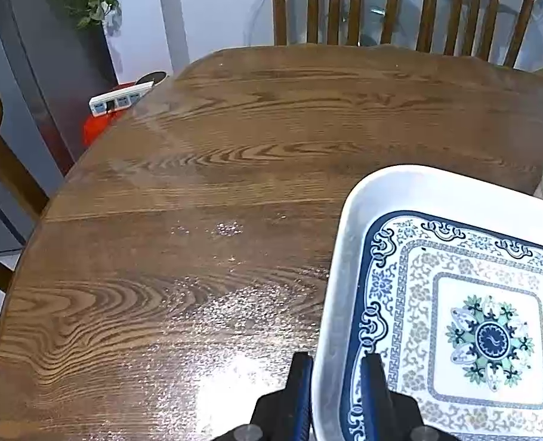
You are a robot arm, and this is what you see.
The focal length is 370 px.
The actual distance between the spot at (307,144) and the spot at (265,238) is close to 12.1 cm.
In the real scene, the spot at (231,41) and the spot at (74,40) are separated by 59.6 cm, point to point.
The spot at (441,407) is at a depth of 11.0 cm.
In this image, the depth of the spot at (265,238) is roughly 28.7 cm.
